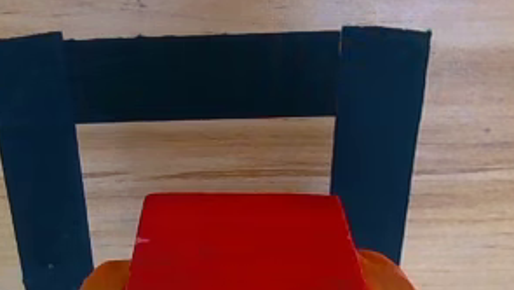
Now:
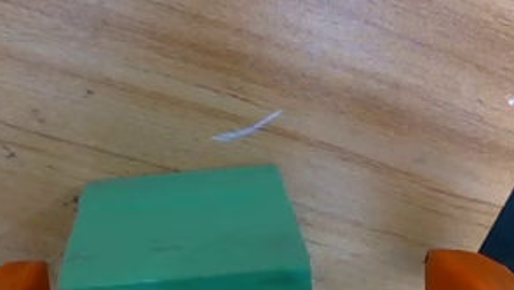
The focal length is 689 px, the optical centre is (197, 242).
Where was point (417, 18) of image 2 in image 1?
out of view
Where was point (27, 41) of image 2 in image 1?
out of view
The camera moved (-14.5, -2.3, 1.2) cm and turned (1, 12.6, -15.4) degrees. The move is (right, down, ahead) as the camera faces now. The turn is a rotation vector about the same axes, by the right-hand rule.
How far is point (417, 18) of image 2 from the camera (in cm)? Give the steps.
Match in image 1: out of view, so can't triangulate
Depth by eye ≈ 12.8 cm
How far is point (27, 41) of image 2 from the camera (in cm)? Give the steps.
Match in image 1: out of view, so can't triangulate
Depth by eye ≈ 12.8 cm
